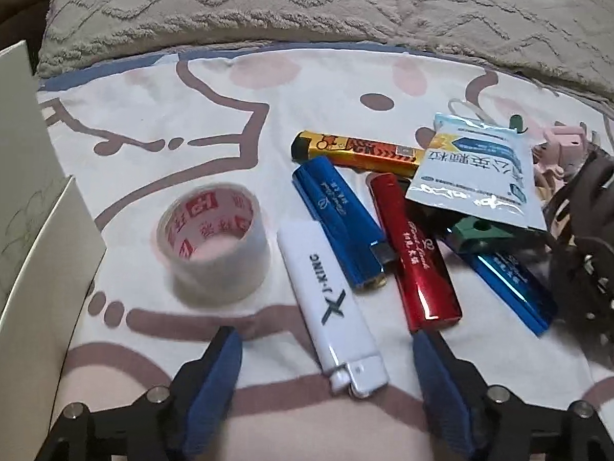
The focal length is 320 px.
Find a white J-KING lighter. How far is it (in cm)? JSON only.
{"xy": [349, 356], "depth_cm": 10.2}
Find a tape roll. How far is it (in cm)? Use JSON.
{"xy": [213, 243], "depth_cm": 14.2}
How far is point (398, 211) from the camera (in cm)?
14.0
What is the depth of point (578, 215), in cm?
9.6
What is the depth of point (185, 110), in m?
0.209
